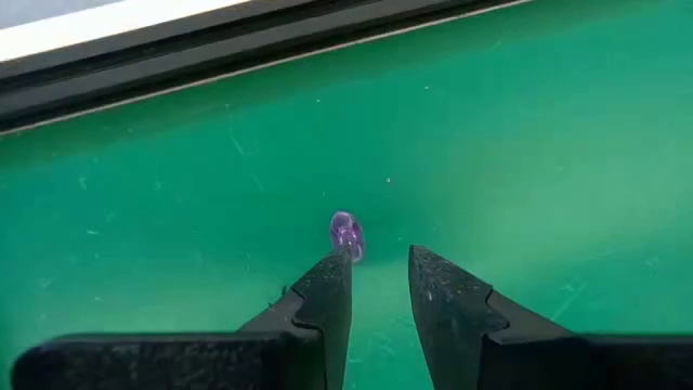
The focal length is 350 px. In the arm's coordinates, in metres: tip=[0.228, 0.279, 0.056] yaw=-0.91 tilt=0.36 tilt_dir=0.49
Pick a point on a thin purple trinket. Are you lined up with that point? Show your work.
Thin purple trinket: pixel (344, 226)
Spot straight below the gripper: (363, 239)
Offset right in the image ≈ -0.009 m
Offset up in the image ≈ 0.006 m
Image right, in the arm's axes = (cos(yaw), sin(yaw)) = (cos(-0.91), sin(-0.91)) = (0.614, -0.790)
Image up, in the arm's axes = (-sin(yaw), cos(yaw)) = (0.790, 0.614)
Move = offset right × image right + offset up × image up = -0.009 × (0.614, -0.790) + 0.006 × (0.790, 0.614) = (-0.001, 0.011) m
New position = tip + move = (0.228, 0.279) + (-0.001, 0.011) = (0.227, 0.290) m
Distance to move = √((-0.001)² + 0.011²) = 0.011 m
Lined up (within 0.02 m)? 0.011 < 0.02, so yes
